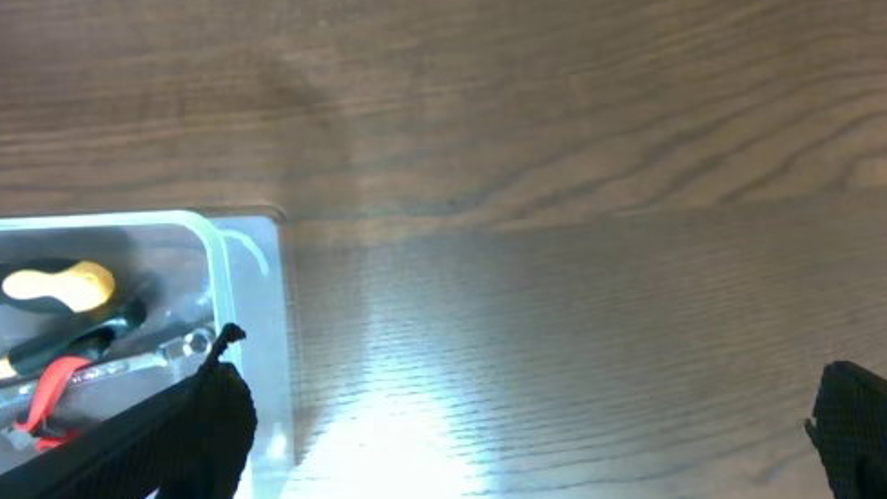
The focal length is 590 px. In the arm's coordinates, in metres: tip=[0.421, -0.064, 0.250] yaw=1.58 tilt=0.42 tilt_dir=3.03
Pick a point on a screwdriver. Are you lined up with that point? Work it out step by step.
Screwdriver: pixel (55, 287)
Going straight down, the gripper lands at: (507, 248)
Gap right in the image ≈ -0.246 m
Gap up in the image ≈ -0.019 m
Image right, in the arm's axes = (cos(yaw), sin(yaw)) = (cos(1.58), sin(1.58)) = (-0.009, 1.000)
Image up, in the arm's axes = (-sin(yaw), cos(yaw)) = (-1.000, -0.009)
Move = gap right × image right + gap up × image up = -0.246 × (-0.009, 1.000) + (-0.019) × (-1.000, -0.009) = (0.021, -0.246) m
Target = tip + move = (0.421, -0.064) + (0.021, -0.246) = (0.442, -0.310) m
Distance to move = √(0.021² + (-0.246)²) = 0.247 m
Lined up (within 0.02 m)? 0.247 ≥ 0.02, so no
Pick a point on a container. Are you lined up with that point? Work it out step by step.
Container: pixel (209, 258)
Going straight down, the gripper lands at: (507, 248)
Gap right in the image ≈ -0.177 m
Gap up in the image ≈ -0.006 m
Image right, in the arm's axes = (cos(yaw), sin(yaw)) = (cos(1.58), sin(1.58)) = (-0.009, 1.000)
Image up, in the arm's axes = (-sin(yaw), cos(yaw)) = (-1.000, -0.009)
Move = gap right × image right + gap up × image up = -0.177 × (-0.009, 1.000) + (-0.006) × (-1.000, -0.009) = (0.008, -0.177) m
Target = tip + move = (0.421, -0.064) + (0.008, -0.177) = (0.429, -0.241) m
Distance to move = √(0.008² + (-0.177)²) = 0.177 m
Lined up (within 0.02 m)? 0.177 ≥ 0.02, so no
